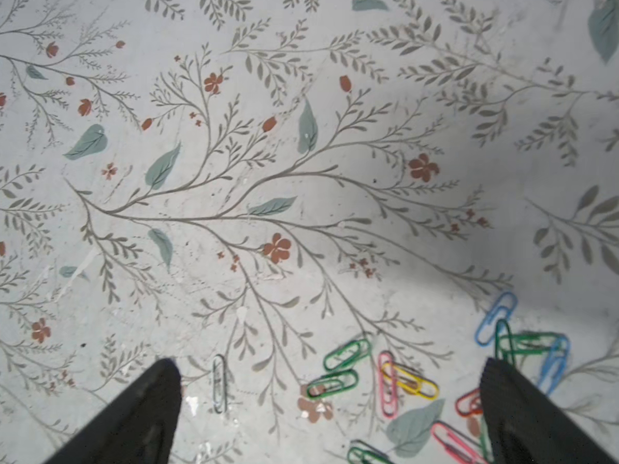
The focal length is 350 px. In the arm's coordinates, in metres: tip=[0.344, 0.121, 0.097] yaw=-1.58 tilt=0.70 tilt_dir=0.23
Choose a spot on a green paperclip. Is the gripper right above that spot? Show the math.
Green paperclip: at (355, 350)
Going straight down, the gripper lands at: (368, 326)
Gap right in the picture ≈ -0.007 m
Gap up in the picture ≈ -0.011 m
Picture right, in the arm's axes = (cos(yaw), sin(yaw)) = (cos(-1.58), sin(-1.58)) = (-0.009, -1.000)
Picture up, in the arm's axes = (-sin(yaw), cos(yaw)) = (1.000, -0.009)
Move = gap right × picture right + gap up × picture up = -0.007 × (-0.009, -1.000) + (-0.011) × (1.000, -0.009) = (-0.011, 0.007) m
Goal = tip + move = (0.344, 0.121) + (-0.011, 0.007) = (0.333, 0.128) m
Distance to move = √((-0.011)² + 0.007²) = 0.013 m
Lined up (within 0.02 m)? 0.013 < 0.02, so yes
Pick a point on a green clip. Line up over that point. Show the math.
Green clip: at (365, 460)
Going straight down, the gripper lands at: (368, 326)
Gap right in the picture ≈ -0.001 m
Gap up in the picture ≈ -0.058 m
Picture right, in the arm's axes = (cos(yaw), sin(yaw)) = (cos(-1.58), sin(-1.58)) = (-0.009, -1.000)
Picture up, in the arm's axes = (-sin(yaw), cos(yaw)) = (1.000, -0.009)
Move = gap right × picture right + gap up × picture up = -0.001 × (-0.009, -1.000) + (-0.058) × (1.000, -0.009) = (-0.058, 0.002) m
Goal = tip + move = (0.344, 0.121) + (-0.058, 0.002) = (0.286, 0.123) m
Distance to move = √((-0.058)² + 0.002²) = 0.058 m
Lined up before moving (within 0.02 m)? 0.058 ≥ 0.02, so no
